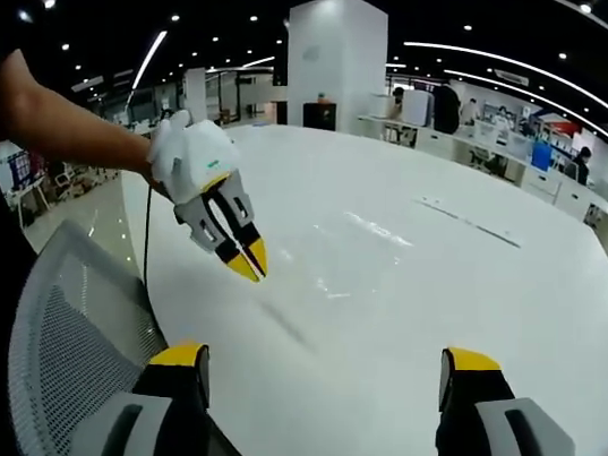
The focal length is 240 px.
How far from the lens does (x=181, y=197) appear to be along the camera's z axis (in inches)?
7.66

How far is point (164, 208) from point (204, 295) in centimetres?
34.7

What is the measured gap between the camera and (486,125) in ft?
5.216

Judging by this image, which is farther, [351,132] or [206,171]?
[351,132]

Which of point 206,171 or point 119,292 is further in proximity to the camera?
point 119,292

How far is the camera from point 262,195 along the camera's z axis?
575mm

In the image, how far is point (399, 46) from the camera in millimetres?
3638

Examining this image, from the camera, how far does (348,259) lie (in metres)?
0.365

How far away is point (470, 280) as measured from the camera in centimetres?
30.9

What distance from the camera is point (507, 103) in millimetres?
3687

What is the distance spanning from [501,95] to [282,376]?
6844mm

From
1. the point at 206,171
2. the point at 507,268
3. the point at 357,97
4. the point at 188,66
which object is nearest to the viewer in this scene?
the point at 206,171

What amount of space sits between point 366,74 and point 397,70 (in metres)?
3.225

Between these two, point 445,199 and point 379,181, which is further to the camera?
point 379,181

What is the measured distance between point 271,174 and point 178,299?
0.491m

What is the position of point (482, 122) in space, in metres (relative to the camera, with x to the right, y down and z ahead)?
(1.616, -1.000, 1.601)

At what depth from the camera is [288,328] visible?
259 millimetres

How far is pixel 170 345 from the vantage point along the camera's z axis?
0.744ft

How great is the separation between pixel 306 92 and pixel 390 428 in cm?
320.5

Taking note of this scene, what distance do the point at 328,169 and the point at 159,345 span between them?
0.666 metres

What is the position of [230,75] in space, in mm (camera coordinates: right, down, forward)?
(-1970, -3937, 5094)

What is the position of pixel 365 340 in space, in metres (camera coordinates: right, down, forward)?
(0.067, 0.125, 0.241)

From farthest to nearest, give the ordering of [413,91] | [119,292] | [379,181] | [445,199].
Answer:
[413,91] > [379,181] > [445,199] > [119,292]
